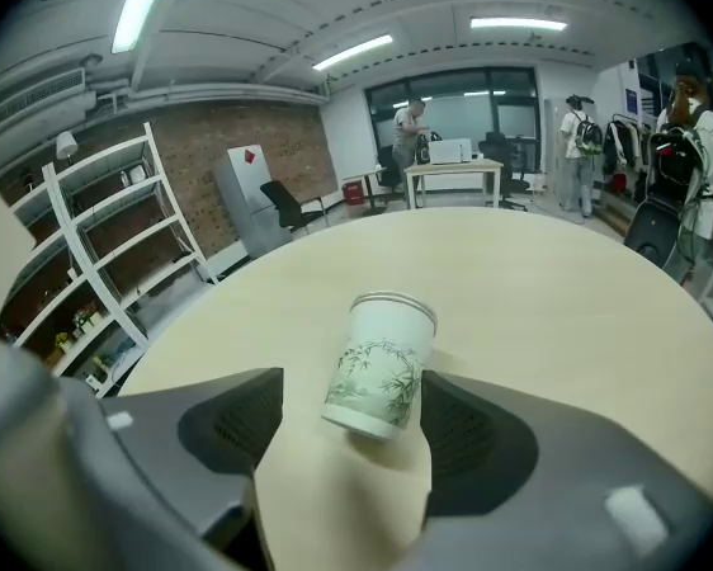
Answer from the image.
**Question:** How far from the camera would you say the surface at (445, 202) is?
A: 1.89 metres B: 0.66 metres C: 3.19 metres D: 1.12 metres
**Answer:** C: 3.19 metres

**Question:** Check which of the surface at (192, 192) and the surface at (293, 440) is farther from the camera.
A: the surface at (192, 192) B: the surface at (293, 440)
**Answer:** A: the surface at (192, 192)

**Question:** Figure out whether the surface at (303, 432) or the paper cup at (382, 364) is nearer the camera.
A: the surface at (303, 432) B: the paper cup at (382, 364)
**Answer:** B: the paper cup at (382, 364)

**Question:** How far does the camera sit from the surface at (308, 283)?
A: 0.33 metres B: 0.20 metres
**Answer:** A: 0.33 metres

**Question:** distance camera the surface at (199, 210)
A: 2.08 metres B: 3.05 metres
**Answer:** A: 2.08 metres

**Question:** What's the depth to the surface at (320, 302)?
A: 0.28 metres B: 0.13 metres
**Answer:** A: 0.28 metres

